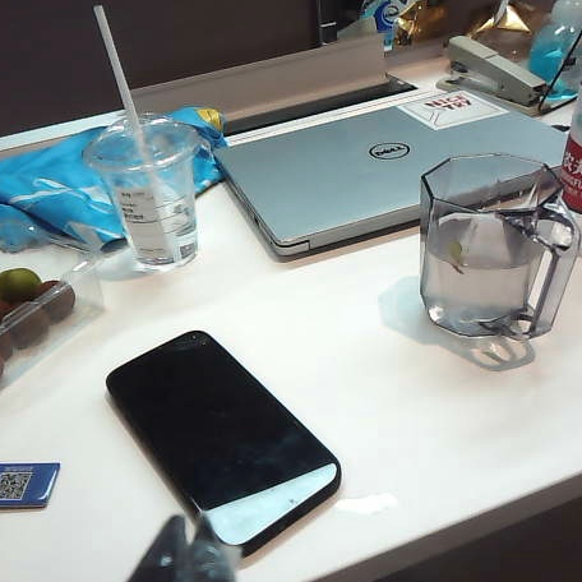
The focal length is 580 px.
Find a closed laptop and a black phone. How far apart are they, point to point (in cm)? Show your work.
Closed laptop: at (388, 157), depth ≈ 58.6 cm
Black phone: at (223, 434), depth ≈ 34.5 cm
Difference in the image plane ≈ 27.6 cm
Depth difference = 58.6 - 34.5 = 24.1 cm
Total distance = √(difference in the image plane² + depth difference²) = √(27.6² + 24.1²) = 36.6 cm
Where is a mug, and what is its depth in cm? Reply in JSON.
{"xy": [490, 248], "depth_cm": 34.4}
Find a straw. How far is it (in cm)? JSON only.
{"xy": [118, 73], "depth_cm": 47.9}
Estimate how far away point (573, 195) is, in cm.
44.4
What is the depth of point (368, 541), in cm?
29.2
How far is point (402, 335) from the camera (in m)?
0.407
